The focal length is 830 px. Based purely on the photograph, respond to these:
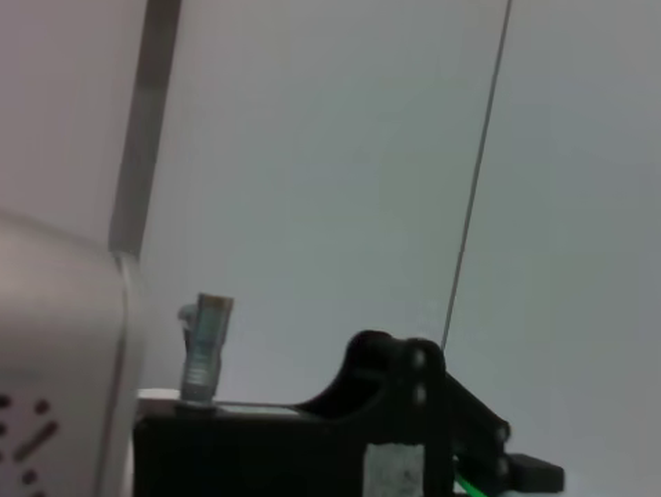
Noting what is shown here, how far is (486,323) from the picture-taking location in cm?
56.7

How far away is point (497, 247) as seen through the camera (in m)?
0.561

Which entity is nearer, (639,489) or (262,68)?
(639,489)

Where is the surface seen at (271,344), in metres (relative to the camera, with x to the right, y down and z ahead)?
(-0.051, 0.083, 0.738)

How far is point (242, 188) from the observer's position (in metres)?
0.775

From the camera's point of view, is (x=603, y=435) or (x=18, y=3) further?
(x=18, y=3)

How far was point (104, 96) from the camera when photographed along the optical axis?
81.9 cm

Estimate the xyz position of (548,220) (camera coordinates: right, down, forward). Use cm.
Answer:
(14.0, -1.8, 53.0)

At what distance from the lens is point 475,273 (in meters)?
0.575

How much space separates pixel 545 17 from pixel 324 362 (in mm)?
320

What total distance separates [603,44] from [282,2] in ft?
1.074

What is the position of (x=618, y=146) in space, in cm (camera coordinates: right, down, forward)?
(17.3, -6.1, 49.3)

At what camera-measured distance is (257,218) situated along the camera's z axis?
0.758 meters

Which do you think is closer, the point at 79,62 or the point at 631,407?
the point at 631,407

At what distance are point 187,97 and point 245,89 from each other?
9.7 cm

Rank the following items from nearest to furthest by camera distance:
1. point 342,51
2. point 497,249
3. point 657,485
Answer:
point 657,485, point 497,249, point 342,51

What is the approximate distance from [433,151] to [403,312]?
12.2cm

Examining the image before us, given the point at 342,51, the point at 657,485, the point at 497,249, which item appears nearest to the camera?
the point at 657,485

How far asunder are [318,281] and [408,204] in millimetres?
117

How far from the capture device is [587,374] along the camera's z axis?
1.662 ft

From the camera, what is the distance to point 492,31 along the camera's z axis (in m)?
0.570

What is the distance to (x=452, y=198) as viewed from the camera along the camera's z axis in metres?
0.591

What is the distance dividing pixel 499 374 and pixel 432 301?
76 millimetres
